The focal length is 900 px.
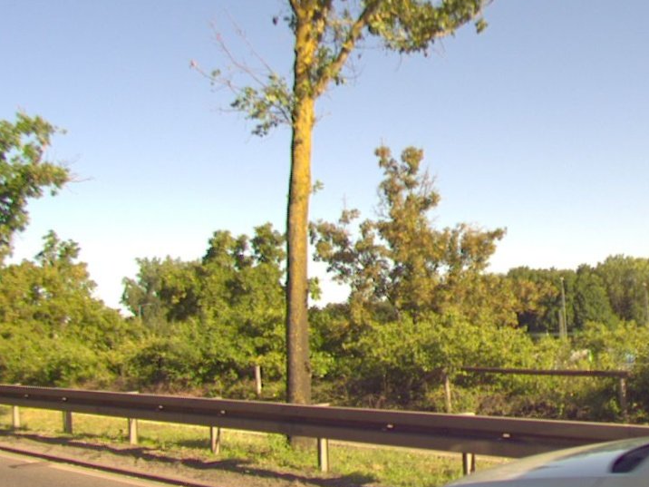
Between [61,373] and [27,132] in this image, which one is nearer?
[27,132]

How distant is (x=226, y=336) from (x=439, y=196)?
5.18 m

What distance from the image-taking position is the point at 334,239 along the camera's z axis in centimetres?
1889

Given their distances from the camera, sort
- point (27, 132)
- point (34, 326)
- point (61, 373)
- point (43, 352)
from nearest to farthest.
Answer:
point (27, 132)
point (61, 373)
point (43, 352)
point (34, 326)

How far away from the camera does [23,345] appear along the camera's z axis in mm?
28496

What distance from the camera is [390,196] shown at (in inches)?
723

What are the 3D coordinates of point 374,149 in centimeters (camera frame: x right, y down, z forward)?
(101, -184, 1846)

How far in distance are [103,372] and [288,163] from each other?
45.8 feet

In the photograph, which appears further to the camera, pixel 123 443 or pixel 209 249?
pixel 209 249

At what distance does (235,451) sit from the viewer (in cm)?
1050

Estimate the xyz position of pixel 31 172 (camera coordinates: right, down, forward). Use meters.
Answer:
(-5.63, -1.28, 19.05)

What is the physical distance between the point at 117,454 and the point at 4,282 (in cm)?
2644

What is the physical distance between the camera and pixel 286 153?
10421 mm

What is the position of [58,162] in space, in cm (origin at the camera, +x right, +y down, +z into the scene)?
(-541, -156, 2010)

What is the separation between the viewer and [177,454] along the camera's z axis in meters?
10.5

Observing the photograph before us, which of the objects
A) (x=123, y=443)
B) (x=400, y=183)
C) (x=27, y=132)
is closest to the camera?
(x=123, y=443)

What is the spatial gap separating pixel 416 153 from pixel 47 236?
110 ft

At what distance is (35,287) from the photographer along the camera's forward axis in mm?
36154

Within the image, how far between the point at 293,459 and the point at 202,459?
100 centimetres

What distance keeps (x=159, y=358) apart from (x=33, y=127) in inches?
212

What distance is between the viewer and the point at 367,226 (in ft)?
59.4

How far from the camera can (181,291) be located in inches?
1217
